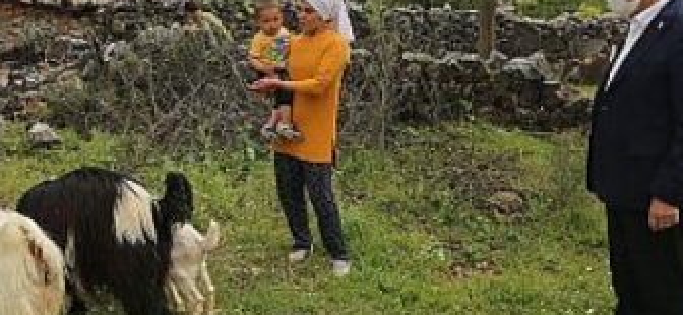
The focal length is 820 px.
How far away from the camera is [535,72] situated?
1016cm

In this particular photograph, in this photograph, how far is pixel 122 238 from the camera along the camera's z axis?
3475mm

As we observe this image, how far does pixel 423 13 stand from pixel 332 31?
1233 centimetres

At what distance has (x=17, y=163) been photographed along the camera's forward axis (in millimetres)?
7005

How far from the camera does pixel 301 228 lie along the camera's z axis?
17.3 feet

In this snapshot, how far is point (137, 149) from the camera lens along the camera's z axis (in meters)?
7.53

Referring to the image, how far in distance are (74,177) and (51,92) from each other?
5.71m

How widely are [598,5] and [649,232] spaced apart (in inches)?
532

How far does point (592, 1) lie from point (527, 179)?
727cm

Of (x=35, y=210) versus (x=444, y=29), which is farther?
(x=444, y=29)

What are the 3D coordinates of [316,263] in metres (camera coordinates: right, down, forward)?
(-0.18, 0.66, 5.24)

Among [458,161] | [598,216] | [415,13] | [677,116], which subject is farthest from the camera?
[415,13]

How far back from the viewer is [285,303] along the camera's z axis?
458cm

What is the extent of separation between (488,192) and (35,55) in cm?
750

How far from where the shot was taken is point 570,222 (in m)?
6.48

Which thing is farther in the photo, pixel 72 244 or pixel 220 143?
pixel 220 143

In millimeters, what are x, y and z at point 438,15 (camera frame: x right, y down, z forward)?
(1950, -2976, 17268)

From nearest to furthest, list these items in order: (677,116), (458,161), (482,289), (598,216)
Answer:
(677,116) < (482,289) < (598,216) < (458,161)

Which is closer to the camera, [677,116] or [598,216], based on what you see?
[677,116]

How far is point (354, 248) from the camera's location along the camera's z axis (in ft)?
18.1

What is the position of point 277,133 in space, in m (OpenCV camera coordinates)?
(-0.39, -0.15, 4.88)

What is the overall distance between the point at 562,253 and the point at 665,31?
2.92 metres

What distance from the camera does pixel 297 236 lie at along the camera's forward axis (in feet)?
17.3
